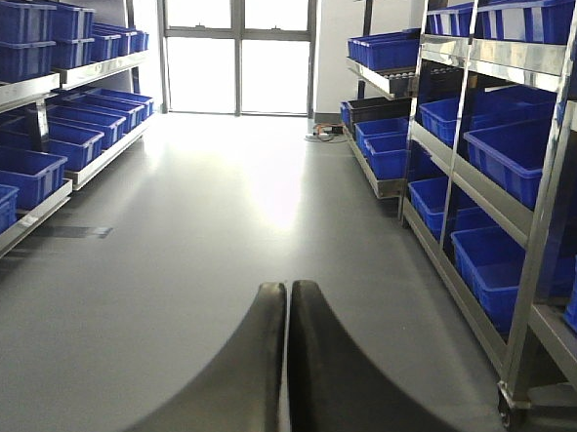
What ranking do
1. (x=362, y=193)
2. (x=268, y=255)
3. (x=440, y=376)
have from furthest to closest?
1. (x=362, y=193)
2. (x=268, y=255)
3. (x=440, y=376)

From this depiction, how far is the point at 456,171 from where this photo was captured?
1771mm

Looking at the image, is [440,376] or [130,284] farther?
[130,284]

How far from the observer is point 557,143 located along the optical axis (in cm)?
108.0

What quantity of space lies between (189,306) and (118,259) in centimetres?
54.8

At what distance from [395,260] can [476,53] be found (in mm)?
998

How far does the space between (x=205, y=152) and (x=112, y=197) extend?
3.904 ft

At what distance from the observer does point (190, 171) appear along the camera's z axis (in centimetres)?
350.1

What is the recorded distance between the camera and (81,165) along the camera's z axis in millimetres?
2660

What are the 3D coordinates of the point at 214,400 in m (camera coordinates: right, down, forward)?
(-0.010, 0.026, 0.069)

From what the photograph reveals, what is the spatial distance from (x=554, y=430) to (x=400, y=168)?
5.086ft

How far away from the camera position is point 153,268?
212.9 centimetres

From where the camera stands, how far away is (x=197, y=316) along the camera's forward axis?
70.34 inches

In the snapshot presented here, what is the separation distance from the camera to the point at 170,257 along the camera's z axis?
2.22m

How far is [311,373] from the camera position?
0.08 m

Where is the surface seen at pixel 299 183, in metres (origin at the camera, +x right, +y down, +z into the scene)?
(0.073, -0.218, 3.252)

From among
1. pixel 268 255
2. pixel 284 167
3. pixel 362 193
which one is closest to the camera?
pixel 268 255

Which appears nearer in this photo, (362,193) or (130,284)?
(130,284)

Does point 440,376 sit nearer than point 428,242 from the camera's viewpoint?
Yes

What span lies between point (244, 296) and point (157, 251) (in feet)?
1.93

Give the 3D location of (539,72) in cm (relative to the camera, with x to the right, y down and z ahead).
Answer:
(62.3, -35.8, 119.5)

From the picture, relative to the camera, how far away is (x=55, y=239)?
2.38 metres

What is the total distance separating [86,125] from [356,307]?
7.087 feet
